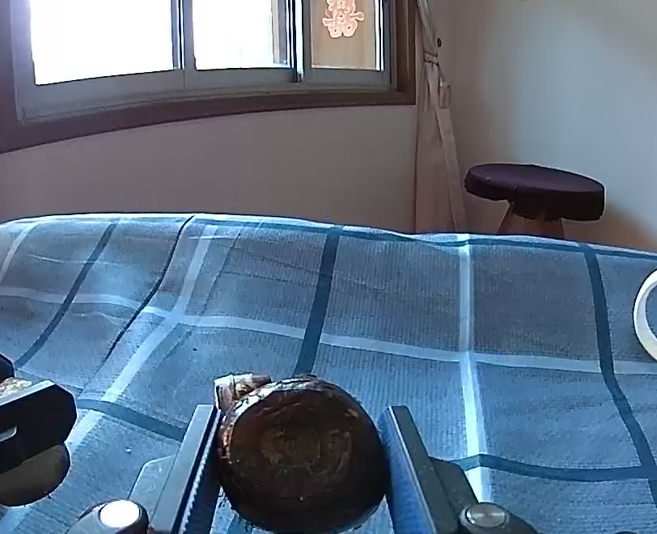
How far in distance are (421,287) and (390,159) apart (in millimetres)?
1979

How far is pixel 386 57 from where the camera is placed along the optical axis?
7.116 ft

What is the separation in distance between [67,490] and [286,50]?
1.842 m

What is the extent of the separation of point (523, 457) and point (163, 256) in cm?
31.4

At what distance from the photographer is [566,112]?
6.923 feet

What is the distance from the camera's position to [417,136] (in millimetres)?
2351

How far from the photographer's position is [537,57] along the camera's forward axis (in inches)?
83.19

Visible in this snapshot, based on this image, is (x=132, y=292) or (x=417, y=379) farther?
(x=132, y=292)

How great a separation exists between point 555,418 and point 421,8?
2.256 m

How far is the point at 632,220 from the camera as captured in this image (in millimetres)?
2033

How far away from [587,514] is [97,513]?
215 millimetres

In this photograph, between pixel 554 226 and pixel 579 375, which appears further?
pixel 554 226

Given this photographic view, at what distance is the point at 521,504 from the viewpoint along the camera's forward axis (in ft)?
0.645

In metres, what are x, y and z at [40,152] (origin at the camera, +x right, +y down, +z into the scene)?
(-0.723, -0.300, 1.087)

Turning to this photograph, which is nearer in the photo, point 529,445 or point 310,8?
point 529,445

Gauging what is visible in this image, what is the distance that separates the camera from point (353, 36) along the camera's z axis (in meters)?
2.097

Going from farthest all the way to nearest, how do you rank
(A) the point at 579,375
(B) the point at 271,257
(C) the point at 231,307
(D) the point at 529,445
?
(B) the point at 271,257, (C) the point at 231,307, (A) the point at 579,375, (D) the point at 529,445

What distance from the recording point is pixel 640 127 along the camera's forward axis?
1.889 metres

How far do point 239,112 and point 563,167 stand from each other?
5.135 feet

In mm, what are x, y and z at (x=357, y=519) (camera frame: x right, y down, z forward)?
(7, 54, 98)

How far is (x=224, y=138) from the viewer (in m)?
1.538

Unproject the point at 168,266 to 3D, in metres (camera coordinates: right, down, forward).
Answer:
(-0.131, -0.001, 0.395)

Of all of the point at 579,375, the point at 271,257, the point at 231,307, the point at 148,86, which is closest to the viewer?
the point at 579,375
